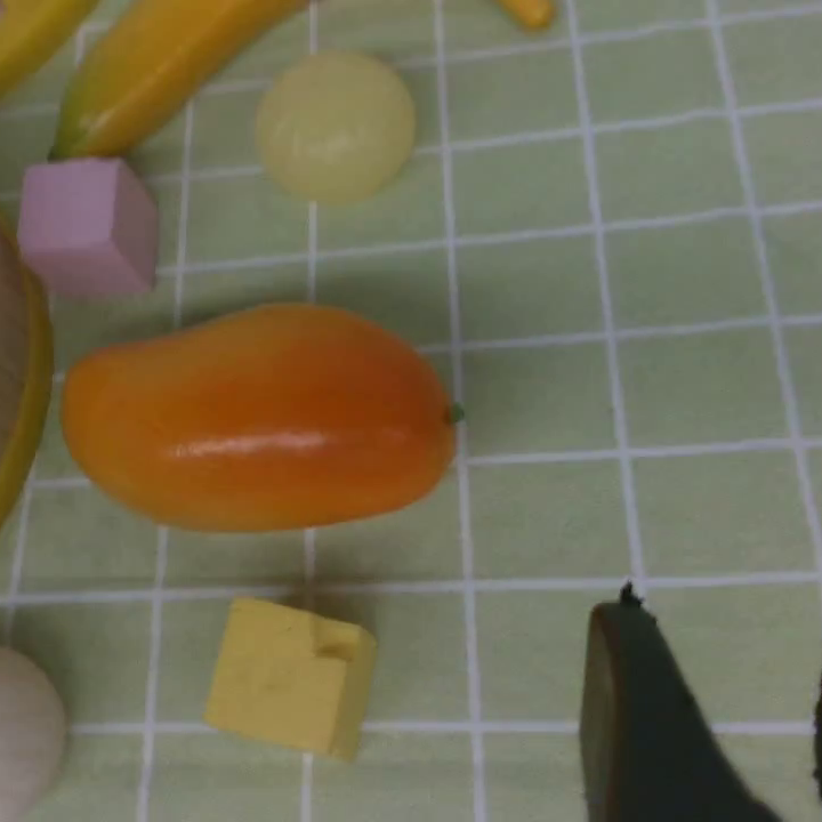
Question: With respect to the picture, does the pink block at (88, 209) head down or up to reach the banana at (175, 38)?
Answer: Up.

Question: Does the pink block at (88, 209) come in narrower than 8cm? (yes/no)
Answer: Yes.

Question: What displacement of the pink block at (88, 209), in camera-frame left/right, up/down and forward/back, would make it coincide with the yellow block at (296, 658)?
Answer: 7.1cm to the right, then 13.4cm down, then 6.5cm back.

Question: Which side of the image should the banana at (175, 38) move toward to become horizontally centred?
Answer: Right.

